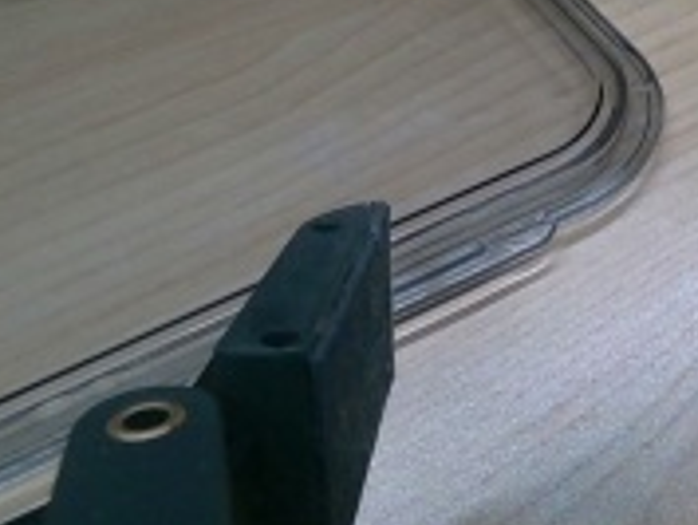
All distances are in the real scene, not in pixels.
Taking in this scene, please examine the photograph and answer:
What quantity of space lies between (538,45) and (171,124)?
78 millimetres

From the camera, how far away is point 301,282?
0.087 metres

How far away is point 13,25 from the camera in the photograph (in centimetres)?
21.7

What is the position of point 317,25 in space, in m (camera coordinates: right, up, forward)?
(-0.006, 0.054, 0.196)

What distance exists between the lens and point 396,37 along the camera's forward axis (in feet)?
0.616

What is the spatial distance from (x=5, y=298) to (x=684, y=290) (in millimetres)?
120

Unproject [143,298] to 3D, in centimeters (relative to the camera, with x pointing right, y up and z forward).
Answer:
(-3.5, -0.6, 16.0)

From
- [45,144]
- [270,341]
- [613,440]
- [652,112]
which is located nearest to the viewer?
[270,341]

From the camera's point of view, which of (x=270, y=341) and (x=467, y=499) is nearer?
(x=270, y=341)

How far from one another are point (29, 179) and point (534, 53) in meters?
0.106

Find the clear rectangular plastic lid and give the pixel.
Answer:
(65, 144)

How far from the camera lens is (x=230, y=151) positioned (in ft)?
0.582

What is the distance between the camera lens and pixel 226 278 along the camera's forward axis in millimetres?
158

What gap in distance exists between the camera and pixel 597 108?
16.1 centimetres

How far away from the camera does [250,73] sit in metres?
0.190

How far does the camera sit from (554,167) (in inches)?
6.12

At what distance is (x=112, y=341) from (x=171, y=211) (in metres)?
0.028

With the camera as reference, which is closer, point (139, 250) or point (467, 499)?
point (467, 499)
